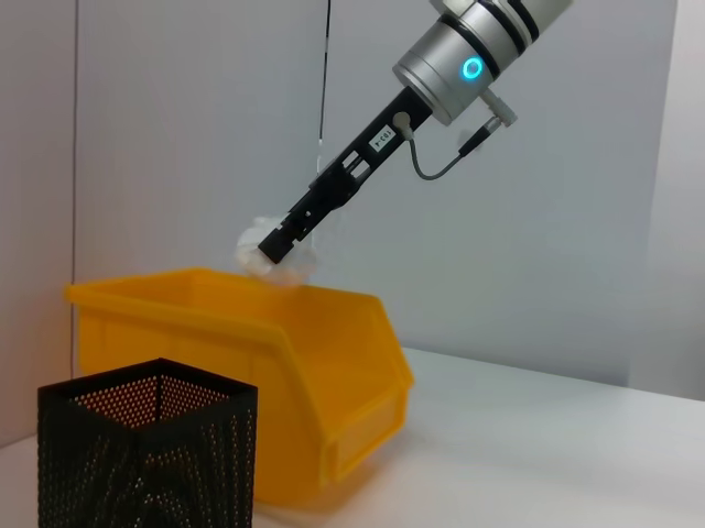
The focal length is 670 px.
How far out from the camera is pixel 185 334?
0.431m

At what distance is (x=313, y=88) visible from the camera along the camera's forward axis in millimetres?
825

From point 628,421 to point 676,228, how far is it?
1.688 m

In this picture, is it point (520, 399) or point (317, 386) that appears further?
point (520, 399)

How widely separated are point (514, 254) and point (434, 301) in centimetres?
11.3

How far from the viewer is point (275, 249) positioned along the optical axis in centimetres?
49.3

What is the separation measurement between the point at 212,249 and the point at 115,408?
353 mm

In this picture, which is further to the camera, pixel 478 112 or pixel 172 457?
pixel 478 112

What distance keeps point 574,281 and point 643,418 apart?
0.591 ft

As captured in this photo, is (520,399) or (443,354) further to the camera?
(443,354)

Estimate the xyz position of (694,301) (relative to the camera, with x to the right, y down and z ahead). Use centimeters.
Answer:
(109.4, 11.1, 212.0)

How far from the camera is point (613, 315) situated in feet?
2.489

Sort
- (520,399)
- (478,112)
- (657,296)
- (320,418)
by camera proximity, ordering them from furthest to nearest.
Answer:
(657,296) → (478,112) → (520,399) → (320,418)

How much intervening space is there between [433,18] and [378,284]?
32.6cm

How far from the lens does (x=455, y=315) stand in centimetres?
82.1

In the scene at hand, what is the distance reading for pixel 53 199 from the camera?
0.498m

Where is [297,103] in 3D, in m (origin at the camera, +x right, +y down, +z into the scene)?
(-0.055, -0.193, 0.797)

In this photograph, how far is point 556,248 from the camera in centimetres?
77.2

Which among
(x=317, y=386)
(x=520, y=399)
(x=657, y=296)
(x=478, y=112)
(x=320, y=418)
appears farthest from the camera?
(x=657, y=296)

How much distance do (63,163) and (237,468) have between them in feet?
0.983

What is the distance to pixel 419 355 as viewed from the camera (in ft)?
2.658

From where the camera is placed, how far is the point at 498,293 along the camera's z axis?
80.0 cm

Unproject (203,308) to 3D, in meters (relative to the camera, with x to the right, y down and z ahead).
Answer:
(-0.121, 0.036, 0.575)
